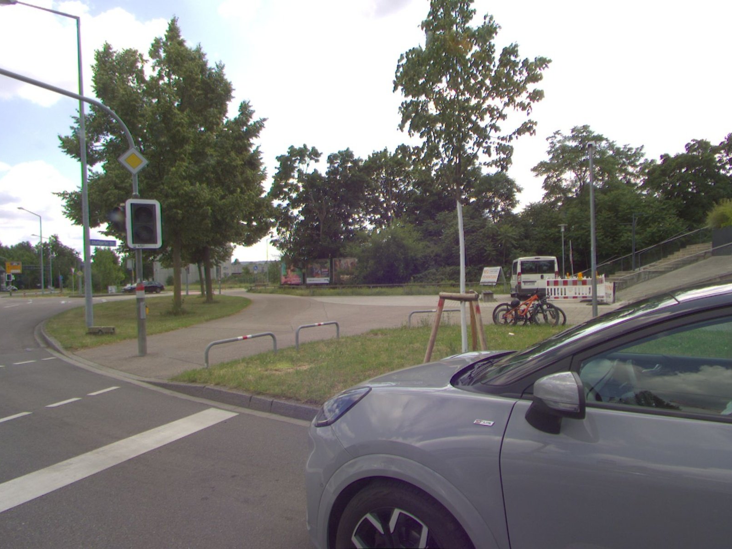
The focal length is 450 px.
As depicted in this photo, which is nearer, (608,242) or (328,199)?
(608,242)

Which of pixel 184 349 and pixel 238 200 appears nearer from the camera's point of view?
pixel 184 349

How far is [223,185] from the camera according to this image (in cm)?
2068

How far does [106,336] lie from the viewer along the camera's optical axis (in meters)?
12.3

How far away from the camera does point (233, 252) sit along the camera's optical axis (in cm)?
3403

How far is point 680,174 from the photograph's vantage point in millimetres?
36463

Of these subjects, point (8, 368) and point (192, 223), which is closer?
point (8, 368)

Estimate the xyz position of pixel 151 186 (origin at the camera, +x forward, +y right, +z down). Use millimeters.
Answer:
(19495, -8957, -3513)

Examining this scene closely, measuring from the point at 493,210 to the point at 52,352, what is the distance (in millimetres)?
46289

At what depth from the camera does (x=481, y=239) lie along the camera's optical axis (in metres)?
43.4

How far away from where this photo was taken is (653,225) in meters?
36.6

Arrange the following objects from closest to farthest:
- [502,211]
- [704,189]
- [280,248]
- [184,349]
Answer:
[184,349] < [704,189] < [502,211] < [280,248]

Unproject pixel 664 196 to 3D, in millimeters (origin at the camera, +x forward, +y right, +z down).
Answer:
(39256, 27148, -6779)

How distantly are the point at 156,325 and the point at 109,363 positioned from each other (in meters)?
7.14

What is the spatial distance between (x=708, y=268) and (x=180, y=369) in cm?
2047

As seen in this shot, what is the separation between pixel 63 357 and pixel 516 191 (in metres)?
43.1

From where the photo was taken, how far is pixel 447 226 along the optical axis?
49.7 m

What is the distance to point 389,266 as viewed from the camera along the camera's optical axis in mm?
46222

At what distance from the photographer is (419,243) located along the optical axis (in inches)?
1912

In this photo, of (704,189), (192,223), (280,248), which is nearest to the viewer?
(192,223)

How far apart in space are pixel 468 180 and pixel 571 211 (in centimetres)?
3995

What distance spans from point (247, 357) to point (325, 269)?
4318 cm

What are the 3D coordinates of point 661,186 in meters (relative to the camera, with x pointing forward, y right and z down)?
(37.89, 25.87, -7.37)
